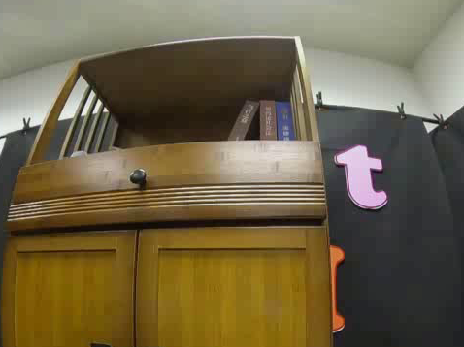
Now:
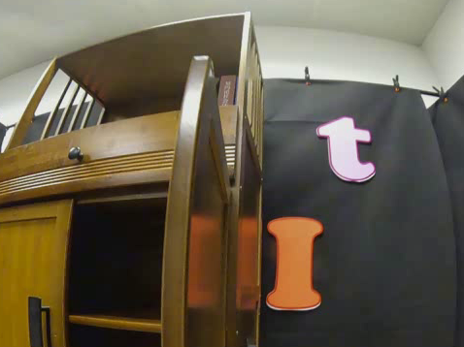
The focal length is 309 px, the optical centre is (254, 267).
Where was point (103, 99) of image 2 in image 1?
[119, 112]
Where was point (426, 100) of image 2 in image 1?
[427, 127]
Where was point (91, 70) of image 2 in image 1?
[119, 82]
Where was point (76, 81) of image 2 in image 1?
[95, 92]
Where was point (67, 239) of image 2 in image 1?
[131, 276]
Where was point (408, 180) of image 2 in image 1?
[416, 207]
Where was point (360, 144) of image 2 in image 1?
[373, 173]
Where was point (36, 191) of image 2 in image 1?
[84, 218]
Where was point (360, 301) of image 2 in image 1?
[380, 322]
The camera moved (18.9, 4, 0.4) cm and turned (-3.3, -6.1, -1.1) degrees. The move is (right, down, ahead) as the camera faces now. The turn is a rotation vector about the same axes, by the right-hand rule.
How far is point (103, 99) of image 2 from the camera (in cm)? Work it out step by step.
Match in image 1: (119, 112)
Lens distortion: too large to triangulate
Depth ≈ 88.0 cm
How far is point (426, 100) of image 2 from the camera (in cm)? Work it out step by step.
Match in image 1: (427, 127)
Lens distortion: too large to triangulate
Depth ≈ 102.1 cm
